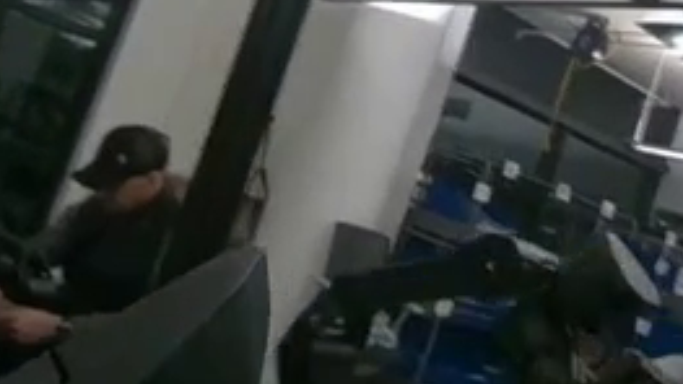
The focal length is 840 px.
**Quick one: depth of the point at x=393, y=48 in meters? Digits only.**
4.89

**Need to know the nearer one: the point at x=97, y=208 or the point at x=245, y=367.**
point at x=245, y=367

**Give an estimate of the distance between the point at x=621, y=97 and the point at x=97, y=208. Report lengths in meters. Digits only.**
3.95

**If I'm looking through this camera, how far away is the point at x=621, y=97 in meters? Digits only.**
5.47

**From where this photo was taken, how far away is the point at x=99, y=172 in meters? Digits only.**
2.56

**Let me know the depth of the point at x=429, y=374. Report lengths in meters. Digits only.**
4.91

